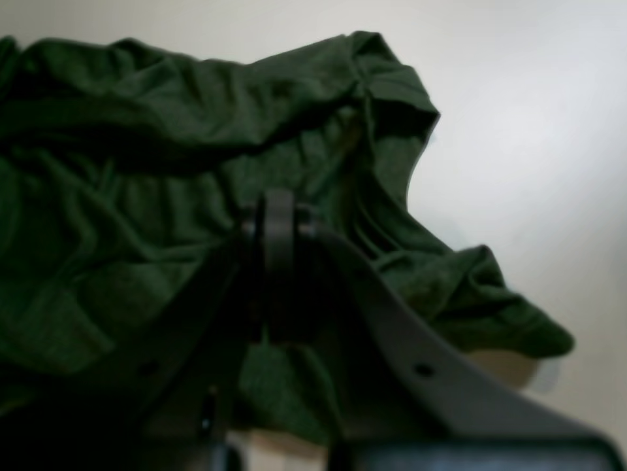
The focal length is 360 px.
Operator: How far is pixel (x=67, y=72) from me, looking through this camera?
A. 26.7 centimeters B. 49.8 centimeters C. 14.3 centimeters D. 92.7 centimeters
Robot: A
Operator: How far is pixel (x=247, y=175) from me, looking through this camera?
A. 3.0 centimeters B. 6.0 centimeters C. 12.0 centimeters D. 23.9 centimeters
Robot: D
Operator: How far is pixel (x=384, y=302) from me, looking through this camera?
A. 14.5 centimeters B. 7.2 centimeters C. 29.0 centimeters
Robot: B
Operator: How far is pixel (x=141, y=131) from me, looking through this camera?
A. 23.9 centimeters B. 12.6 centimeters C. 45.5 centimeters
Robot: A
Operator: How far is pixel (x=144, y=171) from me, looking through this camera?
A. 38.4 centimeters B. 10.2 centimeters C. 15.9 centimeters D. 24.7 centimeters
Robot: D
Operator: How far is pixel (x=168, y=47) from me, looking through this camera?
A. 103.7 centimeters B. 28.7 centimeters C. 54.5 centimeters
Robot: B
